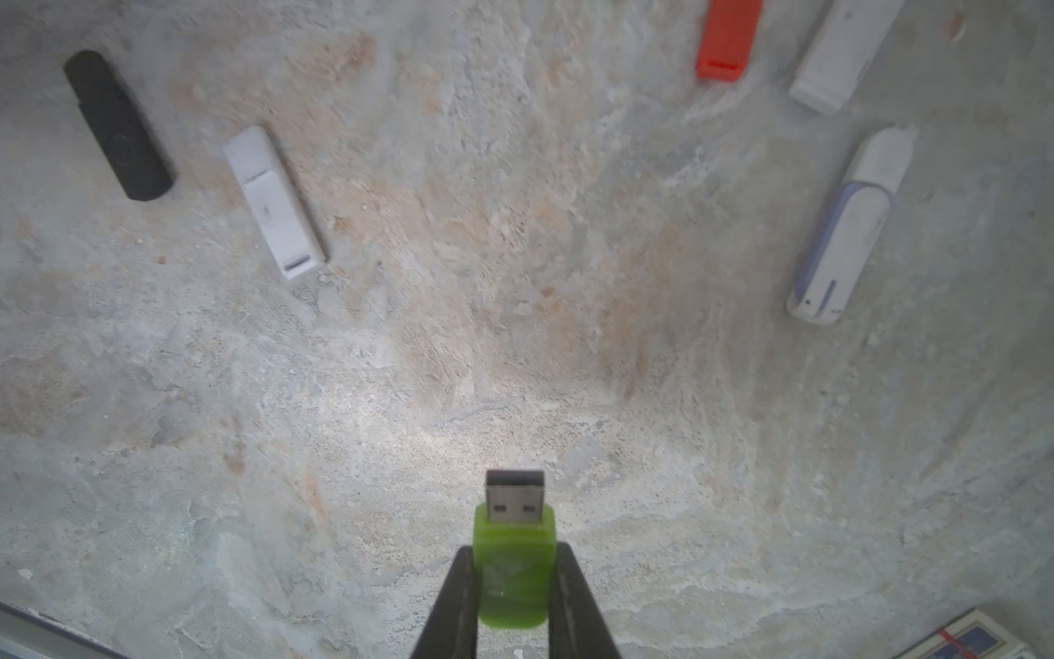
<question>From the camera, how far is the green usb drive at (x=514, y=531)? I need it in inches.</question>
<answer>It's about 3.5 in away.</answer>
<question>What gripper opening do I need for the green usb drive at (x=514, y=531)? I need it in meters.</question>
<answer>I'd estimate 0.020 m.</answer>
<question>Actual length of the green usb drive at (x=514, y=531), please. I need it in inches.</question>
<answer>close to 1.5 in</answer>
